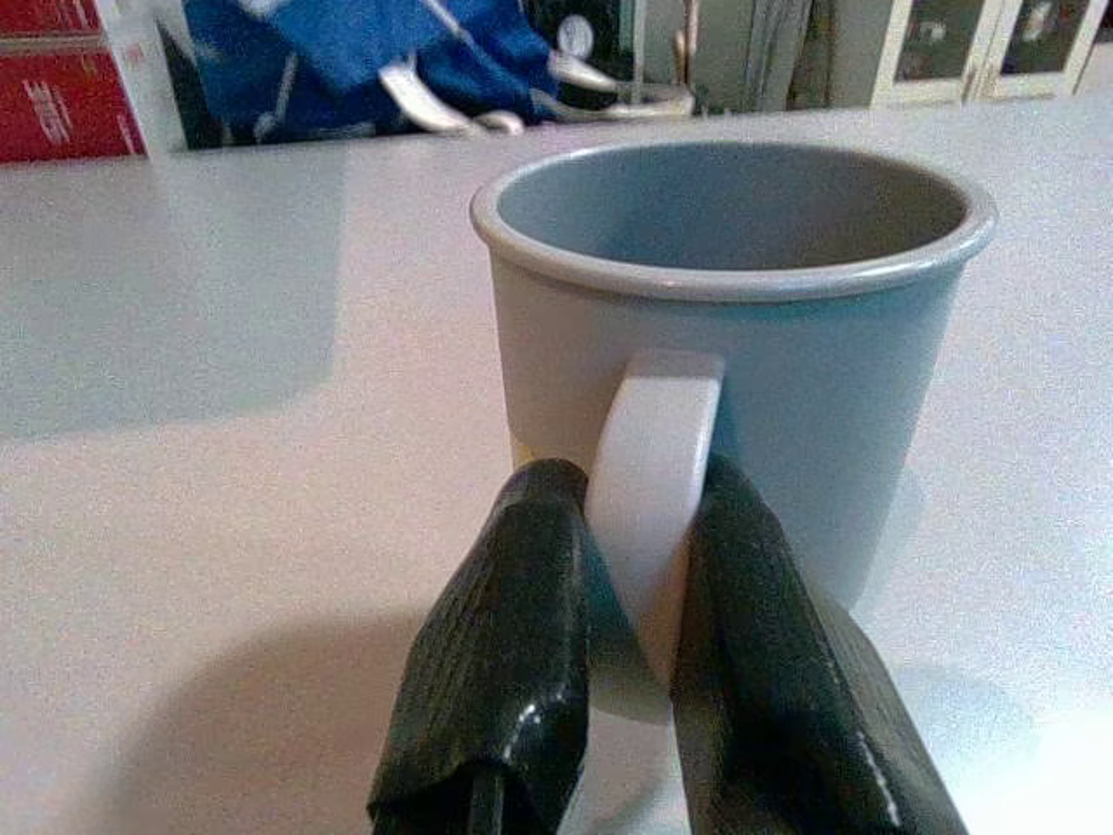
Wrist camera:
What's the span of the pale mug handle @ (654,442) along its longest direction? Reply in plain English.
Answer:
close to 33 mm
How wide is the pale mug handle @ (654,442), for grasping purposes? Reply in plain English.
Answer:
Maybe 12 mm.
